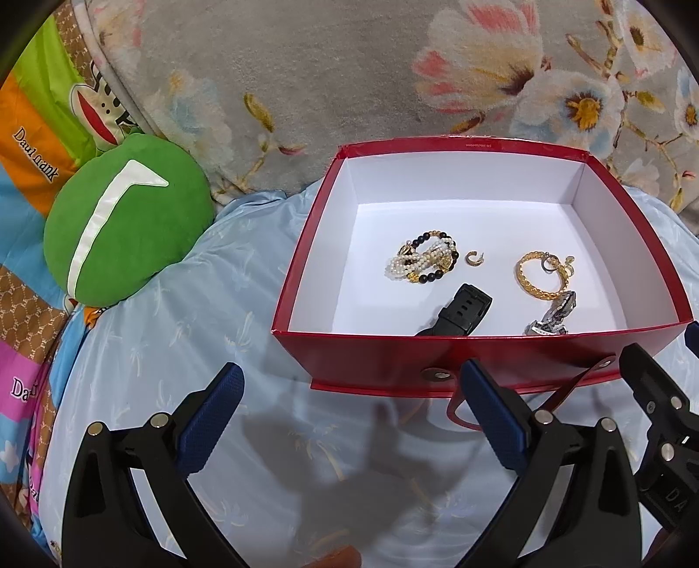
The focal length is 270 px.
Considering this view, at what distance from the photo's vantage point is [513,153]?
24.2 centimetres

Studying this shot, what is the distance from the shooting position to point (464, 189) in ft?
0.980

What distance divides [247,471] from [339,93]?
1.364 ft

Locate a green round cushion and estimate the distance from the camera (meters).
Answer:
[122, 218], 0.309 meters

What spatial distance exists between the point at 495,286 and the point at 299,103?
1.068ft

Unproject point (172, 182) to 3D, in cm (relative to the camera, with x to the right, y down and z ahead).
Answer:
(-30.0, -17.1, 36.1)

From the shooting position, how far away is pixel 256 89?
0.278m

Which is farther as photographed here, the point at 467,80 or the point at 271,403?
the point at 467,80

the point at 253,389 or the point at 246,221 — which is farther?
the point at 246,221

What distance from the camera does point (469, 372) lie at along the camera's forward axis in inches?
3.88

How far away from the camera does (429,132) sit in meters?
0.320

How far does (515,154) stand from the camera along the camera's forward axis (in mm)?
242

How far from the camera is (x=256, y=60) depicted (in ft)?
0.787

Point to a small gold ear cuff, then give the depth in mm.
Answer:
(472,258), 256 mm

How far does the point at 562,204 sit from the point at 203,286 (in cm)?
49.9

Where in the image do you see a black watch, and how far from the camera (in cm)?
[463,310], 18.5 cm

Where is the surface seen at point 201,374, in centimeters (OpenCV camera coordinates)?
(-14.9, 9.1, 23.0)

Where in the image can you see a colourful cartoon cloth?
(30, 144)

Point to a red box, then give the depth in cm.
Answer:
(362, 349), 14.1 cm

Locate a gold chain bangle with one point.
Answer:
[539, 275]

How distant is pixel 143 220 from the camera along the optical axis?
333mm

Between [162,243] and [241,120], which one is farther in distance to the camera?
[162,243]

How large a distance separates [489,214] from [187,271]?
42.1 centimetres
